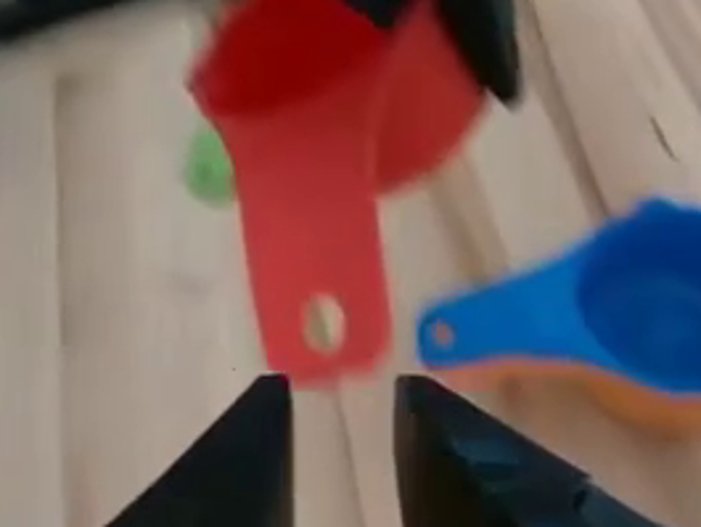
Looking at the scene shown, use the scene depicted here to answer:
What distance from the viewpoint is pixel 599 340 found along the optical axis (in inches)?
14.11

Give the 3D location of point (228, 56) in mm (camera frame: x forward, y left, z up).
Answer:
(216, 31, 52)

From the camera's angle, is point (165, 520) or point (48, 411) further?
point (48, 411)

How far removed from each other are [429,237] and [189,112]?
168mm

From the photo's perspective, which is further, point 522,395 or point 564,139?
point 564,139

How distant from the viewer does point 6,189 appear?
19.54 inches

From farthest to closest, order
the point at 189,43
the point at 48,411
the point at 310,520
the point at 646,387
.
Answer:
1. the point at 189,43
2. the point at 48,411
3. the point at 310,520
4. the point at 646,387

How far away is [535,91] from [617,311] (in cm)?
14.7

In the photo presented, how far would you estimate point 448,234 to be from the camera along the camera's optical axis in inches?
17.09

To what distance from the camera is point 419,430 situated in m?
0.098

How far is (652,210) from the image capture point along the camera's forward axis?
35.8 centimetres

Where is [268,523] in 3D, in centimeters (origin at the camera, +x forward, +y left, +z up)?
(7.2, 0.7, -2.2)

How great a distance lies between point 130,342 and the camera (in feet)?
1.420

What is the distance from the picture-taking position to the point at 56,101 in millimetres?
523

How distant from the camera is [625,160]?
17.27 inches

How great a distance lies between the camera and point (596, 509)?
72mm

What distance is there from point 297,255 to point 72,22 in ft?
1.423

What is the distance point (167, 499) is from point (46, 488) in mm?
368

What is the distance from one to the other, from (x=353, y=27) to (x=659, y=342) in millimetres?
226

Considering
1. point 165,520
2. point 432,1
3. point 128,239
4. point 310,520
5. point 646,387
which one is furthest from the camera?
point 128,239

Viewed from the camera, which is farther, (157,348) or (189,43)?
(189,43)

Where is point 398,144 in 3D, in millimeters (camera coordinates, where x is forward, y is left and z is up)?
(211, -11, 29)

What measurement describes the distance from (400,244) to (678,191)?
13.4cm
